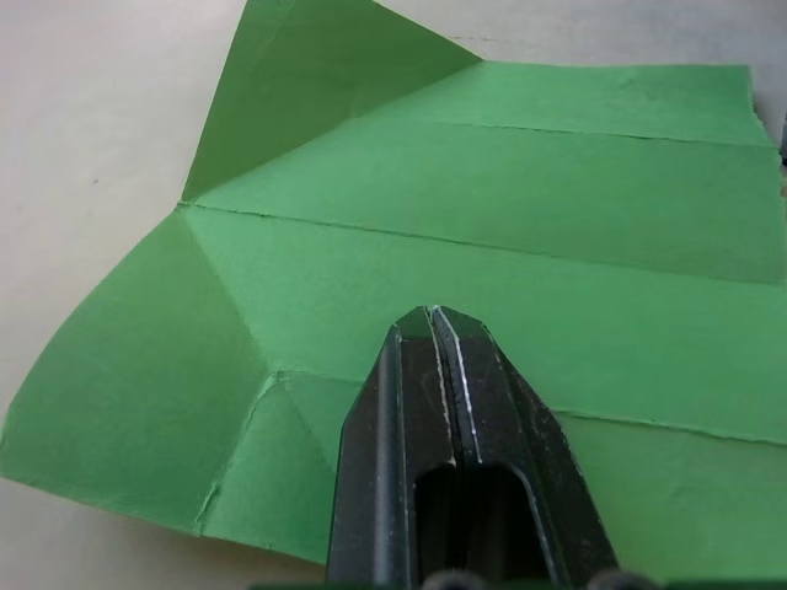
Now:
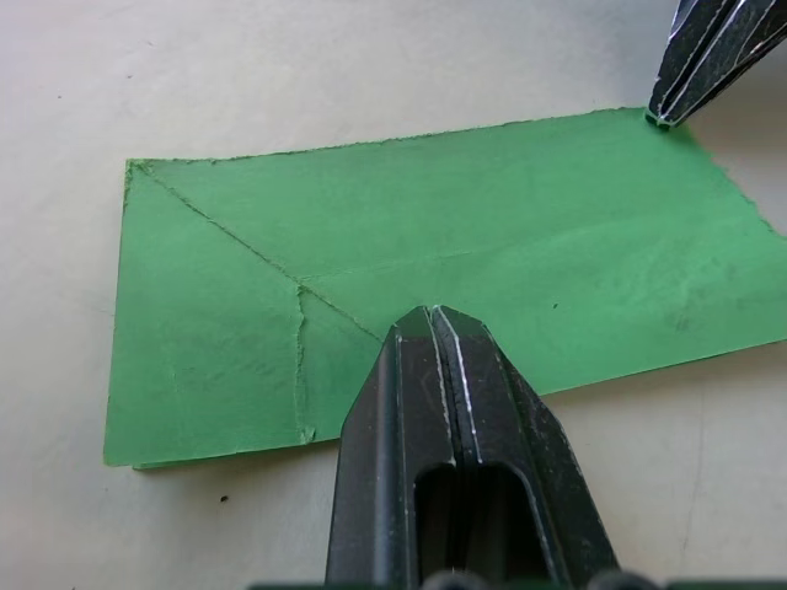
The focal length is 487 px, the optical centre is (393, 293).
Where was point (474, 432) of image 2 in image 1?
on the gripper
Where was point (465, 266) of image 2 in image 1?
hidden
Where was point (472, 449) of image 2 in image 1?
on the gripper
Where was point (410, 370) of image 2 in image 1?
on the gripper
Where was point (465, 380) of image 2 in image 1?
on the gripper
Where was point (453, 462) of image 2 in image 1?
on the gripper
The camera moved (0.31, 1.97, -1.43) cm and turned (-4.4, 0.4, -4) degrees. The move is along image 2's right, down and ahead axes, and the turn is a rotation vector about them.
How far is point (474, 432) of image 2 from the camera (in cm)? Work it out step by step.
In image 1: it moves with the camera, so can't triangulate
Depth ≈ 6.2 cm
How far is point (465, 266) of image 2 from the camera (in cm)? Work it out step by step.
In image 1: hidden, so can't triangulate
Depth ≈ 10.9 cm
